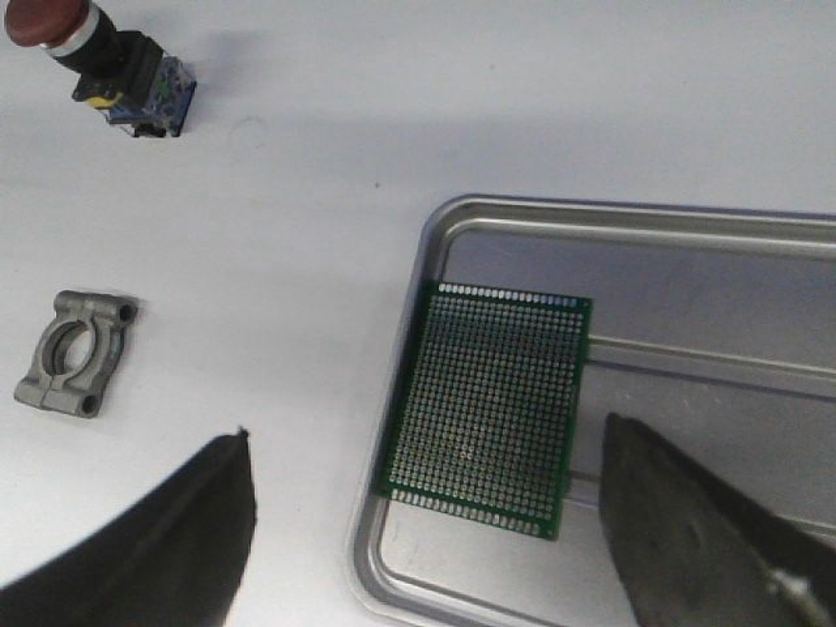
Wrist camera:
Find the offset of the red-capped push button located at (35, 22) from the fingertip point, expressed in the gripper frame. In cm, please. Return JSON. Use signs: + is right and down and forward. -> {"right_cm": -15.4, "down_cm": -8.3, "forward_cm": 18.0}
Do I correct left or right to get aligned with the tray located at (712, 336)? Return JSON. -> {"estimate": "right"}
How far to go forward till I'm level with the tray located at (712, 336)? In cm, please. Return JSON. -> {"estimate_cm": 9.3}
